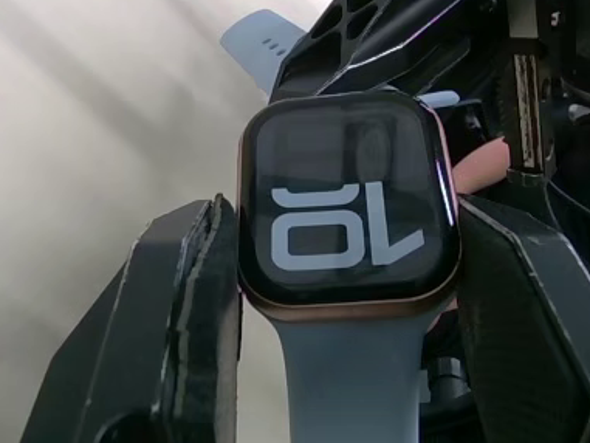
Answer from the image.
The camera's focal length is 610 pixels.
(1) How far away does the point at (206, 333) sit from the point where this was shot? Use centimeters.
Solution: Looks like 6.6 cm.
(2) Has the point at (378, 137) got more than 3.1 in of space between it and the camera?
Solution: yes
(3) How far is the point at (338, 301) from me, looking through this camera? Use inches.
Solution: Close to 3.5 in.
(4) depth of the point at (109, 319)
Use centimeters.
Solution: That's 6.6 cm.
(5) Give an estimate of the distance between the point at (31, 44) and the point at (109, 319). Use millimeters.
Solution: Just about 111 mm.
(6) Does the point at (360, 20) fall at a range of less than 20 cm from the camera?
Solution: yes
